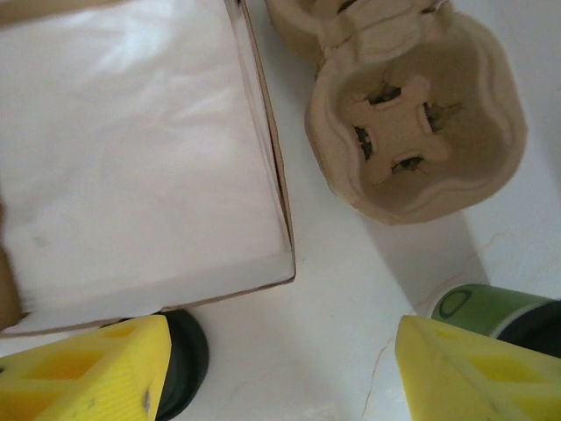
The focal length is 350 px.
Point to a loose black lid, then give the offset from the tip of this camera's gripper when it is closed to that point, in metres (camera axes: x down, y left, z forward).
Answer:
(183, 360), offset (0.074, 0.070, 0.153)

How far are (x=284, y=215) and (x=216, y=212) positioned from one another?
0.049 metres

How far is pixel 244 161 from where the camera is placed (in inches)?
9.73

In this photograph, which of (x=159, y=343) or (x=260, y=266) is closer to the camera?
(x=159, y=343)

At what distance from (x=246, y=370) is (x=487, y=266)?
8.17 inches

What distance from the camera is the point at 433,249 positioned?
26.9cm

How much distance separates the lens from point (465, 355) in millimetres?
69

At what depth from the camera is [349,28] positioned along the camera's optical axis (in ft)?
0.603

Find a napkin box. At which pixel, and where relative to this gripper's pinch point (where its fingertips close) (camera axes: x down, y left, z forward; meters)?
[131,158], offset (-0.072, 0.108, 0.155)

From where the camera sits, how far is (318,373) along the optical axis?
273 millimetres

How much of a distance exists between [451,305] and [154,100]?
0.838 ft

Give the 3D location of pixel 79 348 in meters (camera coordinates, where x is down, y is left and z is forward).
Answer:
(0.029, 0.042, 0.072)

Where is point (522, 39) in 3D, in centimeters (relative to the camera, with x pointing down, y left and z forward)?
(-13.3, -19.0, 26.5)

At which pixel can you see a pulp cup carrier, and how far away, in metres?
[416,132], 0.222 metres

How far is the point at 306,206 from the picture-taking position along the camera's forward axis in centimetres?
27.1

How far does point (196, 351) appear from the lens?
0.254 meters

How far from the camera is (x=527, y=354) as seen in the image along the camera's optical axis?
0.228 feet

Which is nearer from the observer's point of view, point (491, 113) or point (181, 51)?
point (491, 113)

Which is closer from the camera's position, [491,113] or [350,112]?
[491,113]

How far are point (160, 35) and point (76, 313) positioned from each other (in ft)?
0.672
